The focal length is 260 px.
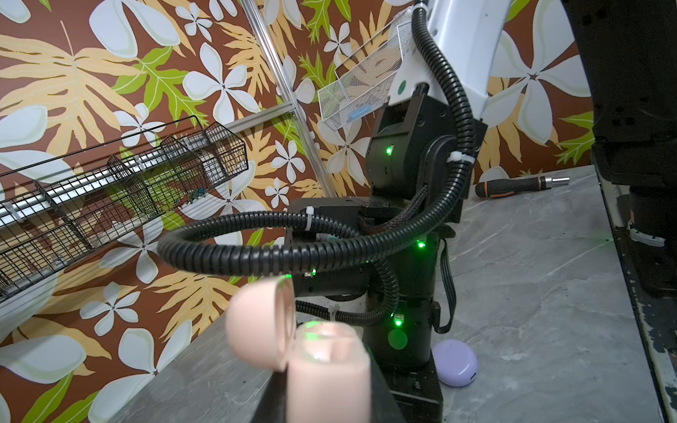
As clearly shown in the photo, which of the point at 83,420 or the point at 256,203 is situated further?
the point at 256,203

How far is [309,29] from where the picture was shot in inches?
31.06

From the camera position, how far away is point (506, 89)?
0.605 metres

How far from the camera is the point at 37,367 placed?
43.3 centimetres

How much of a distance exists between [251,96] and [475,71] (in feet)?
2.587

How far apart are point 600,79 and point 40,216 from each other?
82.5 cm

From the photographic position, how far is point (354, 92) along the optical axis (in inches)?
31.13

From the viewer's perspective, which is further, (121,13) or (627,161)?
(121,13)

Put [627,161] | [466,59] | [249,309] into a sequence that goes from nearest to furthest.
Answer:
1. [249,309]
2. [466,59]
3. [627,161]

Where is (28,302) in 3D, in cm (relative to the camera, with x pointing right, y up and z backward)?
(-55.3, -15.1, -43.2)

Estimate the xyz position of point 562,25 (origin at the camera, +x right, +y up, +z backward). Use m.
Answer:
(0.414, 0.325, -0.514)

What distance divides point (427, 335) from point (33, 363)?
0.671 meters

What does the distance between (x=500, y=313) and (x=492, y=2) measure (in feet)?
1.049

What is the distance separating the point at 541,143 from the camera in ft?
2.026

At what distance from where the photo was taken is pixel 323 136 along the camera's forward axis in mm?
951

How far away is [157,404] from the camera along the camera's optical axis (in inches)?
17.77

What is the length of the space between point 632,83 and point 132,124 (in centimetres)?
80.9

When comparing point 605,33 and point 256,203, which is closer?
point 605,33

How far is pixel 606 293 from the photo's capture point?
0.318m

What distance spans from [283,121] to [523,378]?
877mm

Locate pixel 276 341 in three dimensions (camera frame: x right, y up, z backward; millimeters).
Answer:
(-16, -32, -67)

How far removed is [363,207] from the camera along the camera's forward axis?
171mm

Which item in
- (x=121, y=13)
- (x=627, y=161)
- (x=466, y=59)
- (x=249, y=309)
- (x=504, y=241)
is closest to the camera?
(x=249, y=309)
